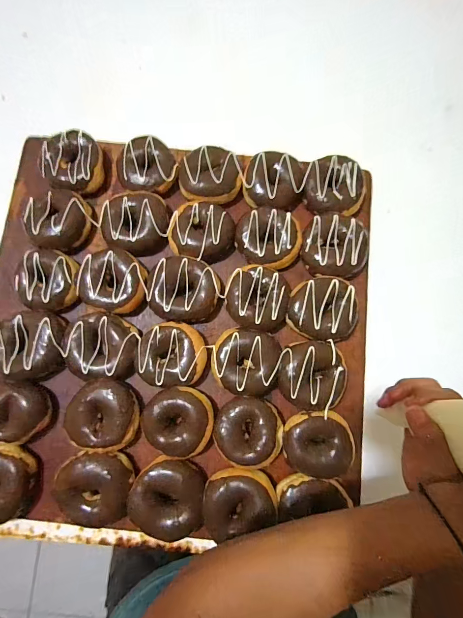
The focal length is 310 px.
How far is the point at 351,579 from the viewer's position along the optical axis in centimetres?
22.0

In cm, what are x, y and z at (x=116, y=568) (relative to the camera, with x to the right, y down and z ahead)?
(-20.3, 45.6, 54.7)

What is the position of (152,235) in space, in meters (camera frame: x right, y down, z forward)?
(-0.120, -0.110, 0.470)

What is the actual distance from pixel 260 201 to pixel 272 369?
254 millimetres

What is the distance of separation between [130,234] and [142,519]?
0.386m

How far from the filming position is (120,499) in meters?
0.399

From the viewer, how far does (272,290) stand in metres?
0.444

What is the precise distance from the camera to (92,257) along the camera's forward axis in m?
0.448

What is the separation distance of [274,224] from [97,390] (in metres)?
0.342

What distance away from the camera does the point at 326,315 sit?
439mm

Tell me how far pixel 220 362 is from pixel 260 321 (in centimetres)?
7.9

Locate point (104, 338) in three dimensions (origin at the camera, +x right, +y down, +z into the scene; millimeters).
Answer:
(-177, 42, 434)

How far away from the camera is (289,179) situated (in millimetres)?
469

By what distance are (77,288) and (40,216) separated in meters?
0.125

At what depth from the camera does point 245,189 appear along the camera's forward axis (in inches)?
19.02

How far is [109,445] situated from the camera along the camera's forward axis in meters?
0.404

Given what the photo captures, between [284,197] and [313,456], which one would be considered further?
[284,197]

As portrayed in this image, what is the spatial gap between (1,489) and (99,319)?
25.0 centimetres

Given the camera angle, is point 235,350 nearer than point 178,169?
Yes

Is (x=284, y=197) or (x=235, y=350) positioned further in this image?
(x=284, y=197)

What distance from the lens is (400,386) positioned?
30.3cm
